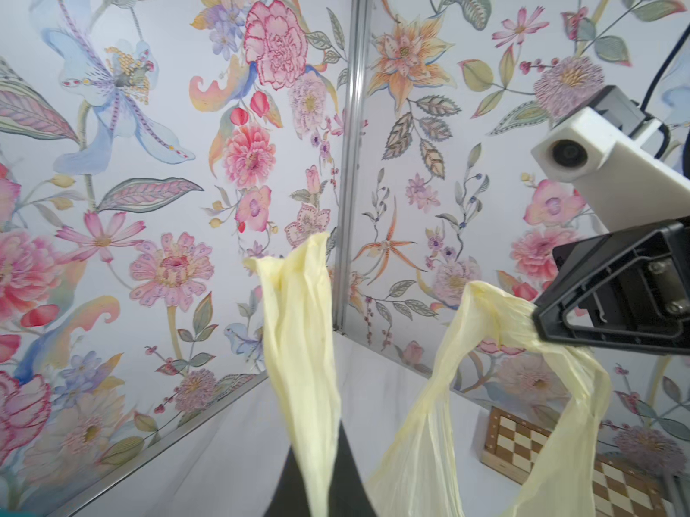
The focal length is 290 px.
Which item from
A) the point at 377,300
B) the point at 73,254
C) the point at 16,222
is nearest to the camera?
the point at 16,222

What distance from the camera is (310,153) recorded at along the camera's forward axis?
713 millimetres

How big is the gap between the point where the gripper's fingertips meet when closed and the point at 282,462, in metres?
0.51

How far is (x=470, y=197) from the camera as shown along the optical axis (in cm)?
68.2

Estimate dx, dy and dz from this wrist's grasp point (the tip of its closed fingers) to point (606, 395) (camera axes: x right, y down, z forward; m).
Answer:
(0.143, 0.018, 0.069)

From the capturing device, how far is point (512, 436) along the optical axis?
1.904ft

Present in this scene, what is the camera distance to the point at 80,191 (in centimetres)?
36.9

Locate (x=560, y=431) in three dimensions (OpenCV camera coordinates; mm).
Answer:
(116, 87, 169)

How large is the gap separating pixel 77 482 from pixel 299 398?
633 millimetres

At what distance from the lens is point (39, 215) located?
1.114 feet

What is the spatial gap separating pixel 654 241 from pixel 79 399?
66.6cm

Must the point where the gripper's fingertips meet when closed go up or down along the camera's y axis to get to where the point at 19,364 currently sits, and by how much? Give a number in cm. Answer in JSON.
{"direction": "down", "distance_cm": 8.5}

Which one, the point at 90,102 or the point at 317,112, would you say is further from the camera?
the point at 317,112

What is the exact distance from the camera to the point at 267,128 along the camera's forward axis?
595mm

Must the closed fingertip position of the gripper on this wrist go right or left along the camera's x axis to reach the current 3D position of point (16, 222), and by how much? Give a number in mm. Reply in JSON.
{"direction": "left", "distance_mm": 398}

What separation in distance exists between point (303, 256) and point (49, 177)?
0.45m

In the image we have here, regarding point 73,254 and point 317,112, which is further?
point 317,112

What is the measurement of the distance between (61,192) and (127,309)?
191 mm

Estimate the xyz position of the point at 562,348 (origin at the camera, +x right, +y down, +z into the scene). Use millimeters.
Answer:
(115, 45, 166)

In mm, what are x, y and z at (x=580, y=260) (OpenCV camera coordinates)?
(147, 1, 195)

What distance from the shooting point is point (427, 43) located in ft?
2.17

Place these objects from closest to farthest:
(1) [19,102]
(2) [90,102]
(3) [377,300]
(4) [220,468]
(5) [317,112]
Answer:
(1) [19,102] < (2) [90,102] < (4) [220,468] < (5) [317,112] < (3) [377,300]

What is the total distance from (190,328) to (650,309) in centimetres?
62.1

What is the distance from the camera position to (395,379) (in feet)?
2.41

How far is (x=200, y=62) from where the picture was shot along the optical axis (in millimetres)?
458

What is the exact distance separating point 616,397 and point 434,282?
38.7 centimetres

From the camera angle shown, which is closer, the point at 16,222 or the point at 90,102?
the point at 16,222
